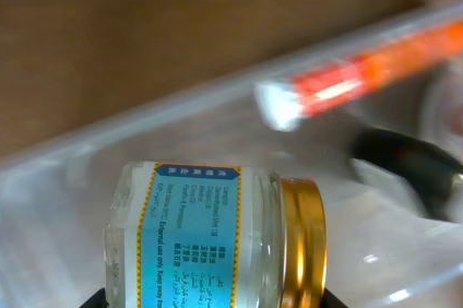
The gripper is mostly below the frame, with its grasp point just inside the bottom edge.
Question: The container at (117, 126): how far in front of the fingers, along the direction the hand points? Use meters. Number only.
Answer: 0.154

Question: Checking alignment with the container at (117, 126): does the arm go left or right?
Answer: left

